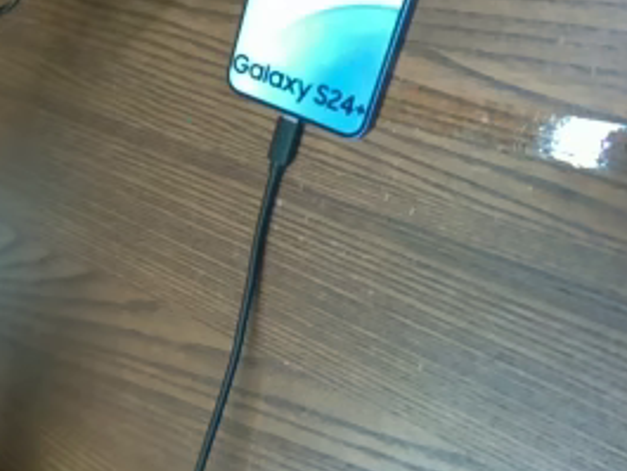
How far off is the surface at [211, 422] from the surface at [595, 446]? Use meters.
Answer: About 0.189 meters
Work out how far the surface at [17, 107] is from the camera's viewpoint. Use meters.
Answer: About 0.441 meters
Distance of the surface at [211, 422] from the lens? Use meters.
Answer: About 0.414 meters
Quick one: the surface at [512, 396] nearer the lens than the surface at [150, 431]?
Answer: Yes
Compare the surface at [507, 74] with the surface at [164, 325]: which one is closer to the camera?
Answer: The surface at [507, 74]
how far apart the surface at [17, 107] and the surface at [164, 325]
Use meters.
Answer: About 0.160 meters
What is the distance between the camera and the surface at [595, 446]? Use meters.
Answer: About 0.324 meters
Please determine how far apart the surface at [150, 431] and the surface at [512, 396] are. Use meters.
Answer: About 0.209 meters
